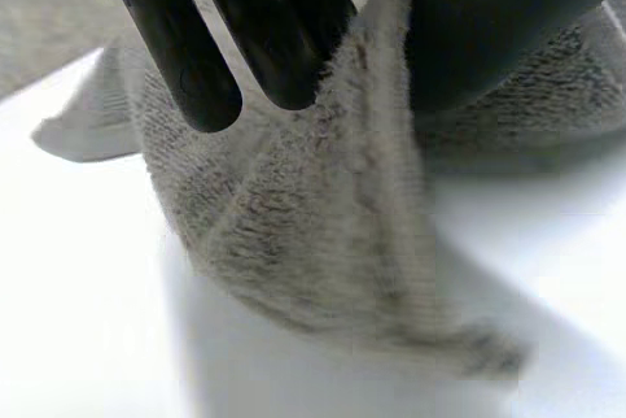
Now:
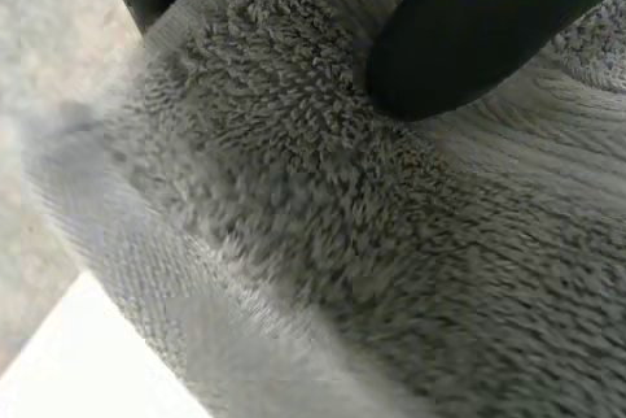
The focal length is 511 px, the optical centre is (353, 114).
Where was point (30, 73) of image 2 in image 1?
out of view
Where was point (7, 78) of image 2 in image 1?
out of view
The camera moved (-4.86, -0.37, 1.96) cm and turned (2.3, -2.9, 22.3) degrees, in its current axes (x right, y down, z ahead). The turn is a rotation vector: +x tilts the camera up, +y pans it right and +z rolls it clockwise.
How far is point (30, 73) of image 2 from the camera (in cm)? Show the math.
In image 1: out of view, so can't triangulate
Depth by eye ≈ 48.6 cm
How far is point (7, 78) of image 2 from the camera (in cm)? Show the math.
In image 1: out of view, so can't triangulate
Depth by eye ≈ 47.6 cm
